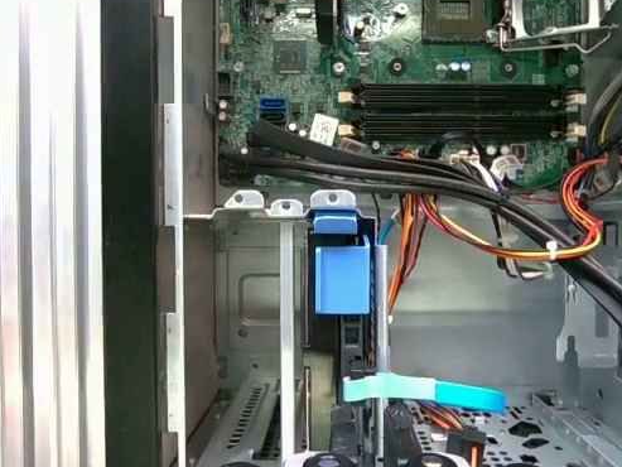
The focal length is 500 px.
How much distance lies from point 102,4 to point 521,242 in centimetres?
28.3

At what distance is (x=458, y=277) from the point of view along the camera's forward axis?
0.349 m

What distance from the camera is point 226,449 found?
24.1 centimetres

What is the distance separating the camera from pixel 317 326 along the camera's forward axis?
0.198 metres

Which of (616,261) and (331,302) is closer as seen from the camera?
(331,302)

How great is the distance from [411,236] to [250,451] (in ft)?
0.455

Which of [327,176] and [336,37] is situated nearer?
[327,176]

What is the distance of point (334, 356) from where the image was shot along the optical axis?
0.198 m

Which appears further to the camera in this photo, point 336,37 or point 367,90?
point 367,90

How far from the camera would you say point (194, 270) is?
0.964 feet

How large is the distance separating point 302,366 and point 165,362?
0.052 metres

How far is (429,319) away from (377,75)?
173 millimetres

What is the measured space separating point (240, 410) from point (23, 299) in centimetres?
18.5

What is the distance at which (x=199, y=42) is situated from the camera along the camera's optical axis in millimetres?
296

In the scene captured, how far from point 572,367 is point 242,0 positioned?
0.338 m

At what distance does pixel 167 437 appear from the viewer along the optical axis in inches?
7.39

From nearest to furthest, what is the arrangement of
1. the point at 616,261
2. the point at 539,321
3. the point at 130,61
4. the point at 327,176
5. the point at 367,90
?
the point at 130,61 < the point at 327,176 < the point at 616,261 < the point at 367,90 < the point at 539,321

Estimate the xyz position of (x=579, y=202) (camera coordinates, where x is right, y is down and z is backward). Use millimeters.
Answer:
(171, -20, -306)

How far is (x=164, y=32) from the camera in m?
0.183

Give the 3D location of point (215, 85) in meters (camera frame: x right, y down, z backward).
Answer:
(-0.062, -0.097, -0.330)

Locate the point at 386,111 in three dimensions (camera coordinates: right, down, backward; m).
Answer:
(0.050, -0.080, -0.326)

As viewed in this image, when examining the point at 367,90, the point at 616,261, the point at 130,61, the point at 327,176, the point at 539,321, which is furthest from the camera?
the point at 539,321

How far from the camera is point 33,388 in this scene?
36.5 cm
